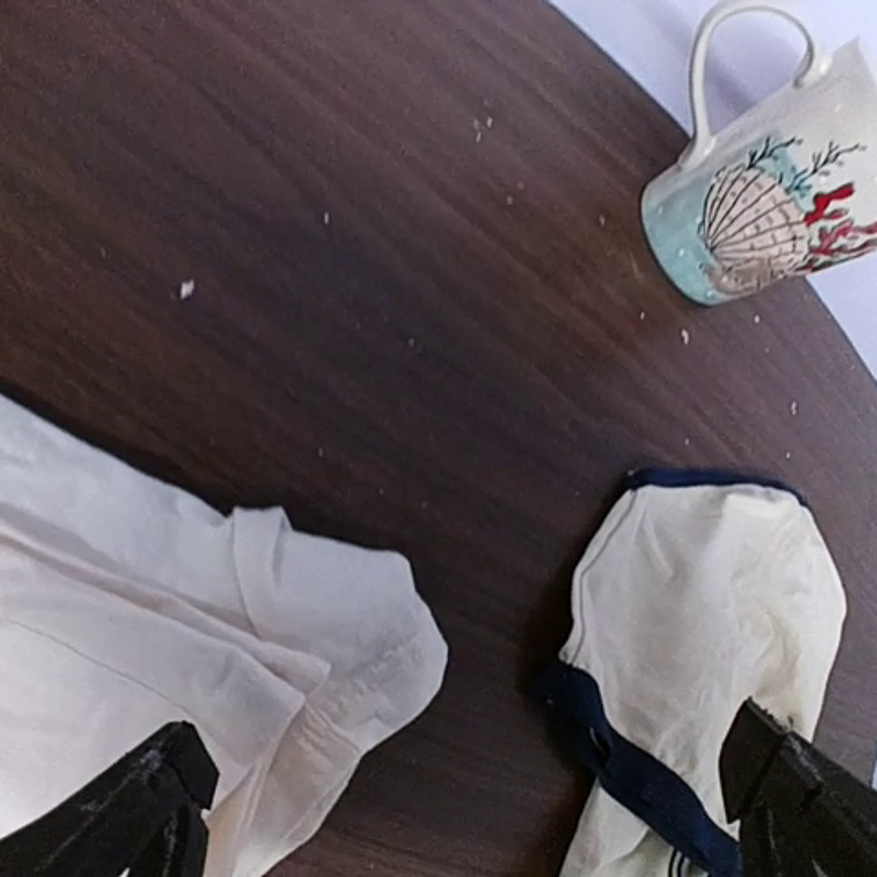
Input: Measure the gap from the fingertips to the cloth seen at (63, 607).
1: 4.9 cm
2: 9.4 cm
Output: 2
